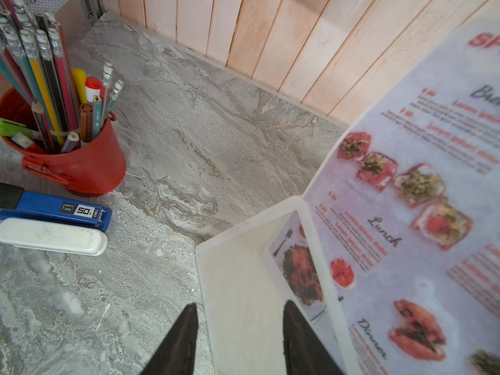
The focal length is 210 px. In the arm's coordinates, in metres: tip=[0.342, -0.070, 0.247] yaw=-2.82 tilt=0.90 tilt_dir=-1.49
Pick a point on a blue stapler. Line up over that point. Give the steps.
Blue stapler: pixel (0, 201)
Spot straight below the gripper: (193, 292)
Offset right in the image ≈ -0.222 m
Offset up in the image ≈ 0.090 m
Image right, in the arm's axes = (cos(yaw), sin(yaw)) = (cos(-2.82), sin(-2.82)) = (-0.949, -0.316)
Image up, in the arm's axes = (-sin(yaw), cos(yaw)) = (0.316, -0.949)
Move = offset right · image right + offset up · image up = -0.222 · (-0.949, -0.316) + 0.090 · (0.316, -0.949) = (0.239, -0.015) m
Goal = tip + move = (0.342, -0.070) + (0.239, -0.015) = (0.581, -0.085) m
Distance to move = √(0.239² + (-0.015)²) = 0.239 m
Lined up to begin with (within 0.02 m)? 0.239 ≥ 0.02, so no
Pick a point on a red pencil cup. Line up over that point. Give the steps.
Red pencil cup: pixel (90, 169)
Spot straight below the gripper: (193, 292)
Offset right in the image ≈ -0.137 m
Offset up in the image ≈ 0.127 m
Image right, in the arm's axes = (cos(yaw), sin(yaw)) = (cos(-2.82), sin(-2.82)) = (-0.949, -0.316)
Image up, in the arm's axes = (-sin(yaw), cos(yaw)) = (0.316, -0.949)
Move = offset right · image right + offset up · image up = -0.137 · (-0.949, -0.316) + 0.127 · (0.316, -0.949) = (0.170, -0.077) m
Goal = tip + move = (0.342, -0.070) + (0.170, -0.077) = (0.512, -0.147) m
Distance to move = √(0.170² + (-0.077)²) = 0.187 m
Lined up to begin with (within 0.02 m)? 0.187 ≥ 0.02, so no
